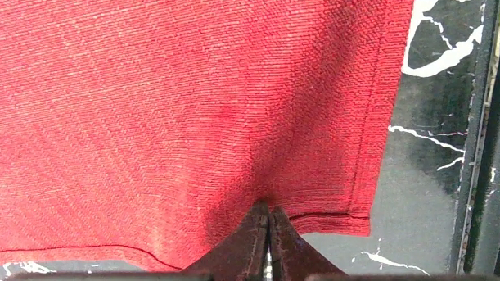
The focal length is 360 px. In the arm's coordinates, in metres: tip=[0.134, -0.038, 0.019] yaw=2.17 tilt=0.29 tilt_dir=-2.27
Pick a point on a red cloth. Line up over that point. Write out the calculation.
Red cloth: at (158, 95)
Where the gripper would land: (268, 202)
Offset right in the image ≈ -0.041 m
Offset up in the image ≈ 0.047 m
Image right, in the arm's axes = (cos(yaw), sin(yaw)) = (cos(2.17), sin(2.17)) = (-0.564, 0.826)
Image up, in the arm's axes = (-sin(yaw), cos(yaw)) = (-0.826, -0.564)
Move = offset right · image right + offset up · image up = -0.041 · (-0.564, 0.826) + 0.047 · (-0.826, -0.564) = (-0.016, -0.060) m
Target = tip + move = (0.134, -0.038) + (-0.016, -0.060) = (0.118, -0.098) m
Length of the move = √((-0.016)² + (-0.060)²) = 0.062 m
Lined up to begin with (within 0.02 m)? 0.062 ≥ 0.02, so no
